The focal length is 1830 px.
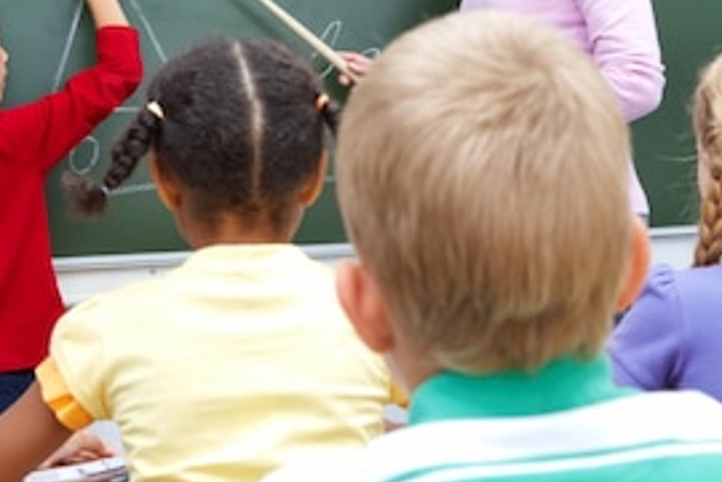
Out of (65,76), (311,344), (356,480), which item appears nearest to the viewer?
(356,480)

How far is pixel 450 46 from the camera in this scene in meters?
1.12

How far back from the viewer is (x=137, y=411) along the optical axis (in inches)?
84.8

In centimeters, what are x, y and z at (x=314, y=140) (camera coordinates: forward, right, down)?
(242, -6, -13)

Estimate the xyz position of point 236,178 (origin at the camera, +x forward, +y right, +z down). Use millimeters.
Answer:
(2348, -159, -81)

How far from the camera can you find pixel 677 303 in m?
2.13

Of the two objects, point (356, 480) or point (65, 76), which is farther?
point (65, 76)

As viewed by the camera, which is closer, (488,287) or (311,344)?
(488,287)

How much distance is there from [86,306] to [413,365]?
1165mm

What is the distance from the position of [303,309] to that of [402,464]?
1.11m

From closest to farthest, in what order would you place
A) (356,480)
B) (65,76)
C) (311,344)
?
(356,480)
(311,344)
(65,76)

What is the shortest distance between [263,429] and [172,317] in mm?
176

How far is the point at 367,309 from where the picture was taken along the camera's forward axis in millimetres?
1136

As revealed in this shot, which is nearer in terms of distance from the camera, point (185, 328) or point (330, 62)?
point (185, 328)

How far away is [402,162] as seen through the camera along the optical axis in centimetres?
108

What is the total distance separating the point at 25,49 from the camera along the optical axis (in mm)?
3665

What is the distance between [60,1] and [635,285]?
2642 mm

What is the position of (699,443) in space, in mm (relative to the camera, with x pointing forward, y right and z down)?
(1081, 201, 120)

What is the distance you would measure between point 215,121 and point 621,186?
1.33 meters

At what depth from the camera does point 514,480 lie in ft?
3.42

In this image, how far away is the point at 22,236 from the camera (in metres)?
3.61

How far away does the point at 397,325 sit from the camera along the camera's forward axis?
113 centimetres

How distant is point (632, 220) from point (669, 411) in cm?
12
